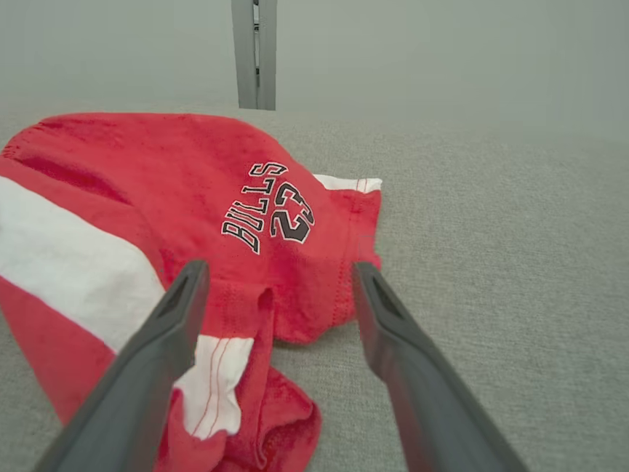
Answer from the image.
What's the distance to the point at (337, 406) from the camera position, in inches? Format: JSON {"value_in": 6.2}
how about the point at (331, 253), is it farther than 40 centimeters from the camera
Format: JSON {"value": false}
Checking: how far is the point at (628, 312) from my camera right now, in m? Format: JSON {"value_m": 0.213}
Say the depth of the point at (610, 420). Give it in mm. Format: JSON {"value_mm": 165}
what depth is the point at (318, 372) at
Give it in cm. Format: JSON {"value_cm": 16.6}
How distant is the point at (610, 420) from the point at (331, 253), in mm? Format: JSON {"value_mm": 139}
